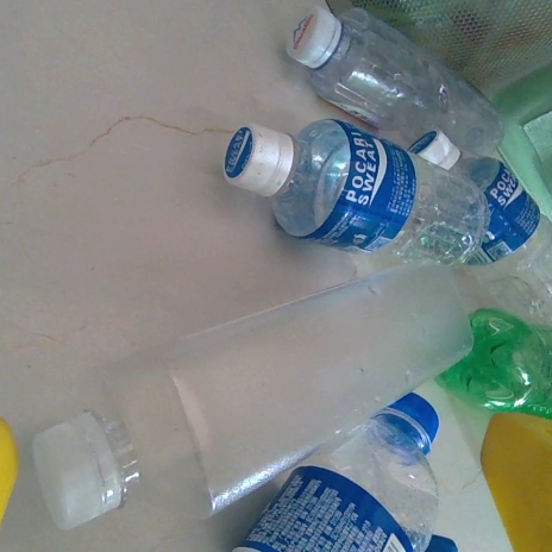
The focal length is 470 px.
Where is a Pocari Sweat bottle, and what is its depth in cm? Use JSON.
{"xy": [343, 188], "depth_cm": 21.4}
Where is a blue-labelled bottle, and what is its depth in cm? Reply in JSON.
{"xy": [367, 495], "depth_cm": 17.6}
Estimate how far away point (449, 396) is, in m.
0.30
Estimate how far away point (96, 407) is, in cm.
18.1
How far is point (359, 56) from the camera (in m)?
0.28
